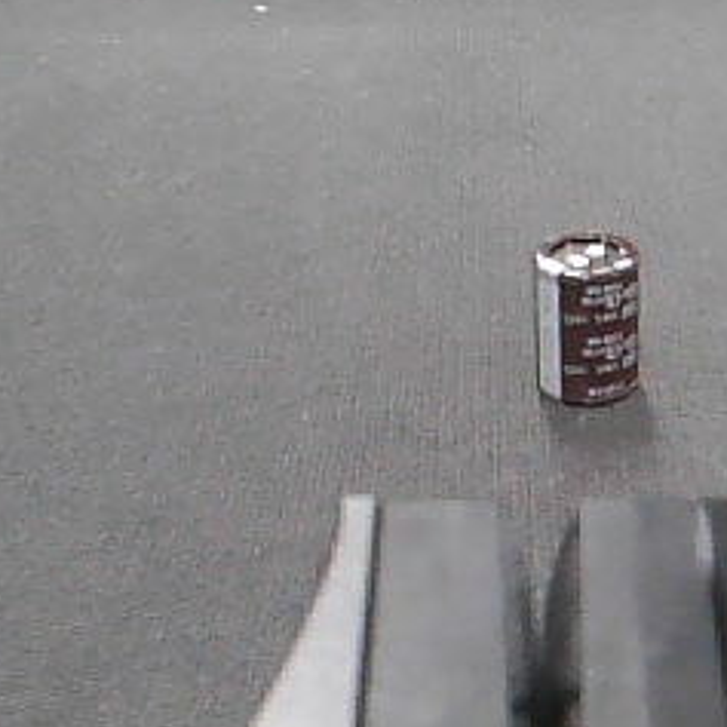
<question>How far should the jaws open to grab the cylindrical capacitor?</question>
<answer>0.028 metres</answer>
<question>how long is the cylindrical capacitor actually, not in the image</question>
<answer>0.049 metres</answer>
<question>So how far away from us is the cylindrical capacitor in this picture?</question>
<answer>0.419 metres</answer>
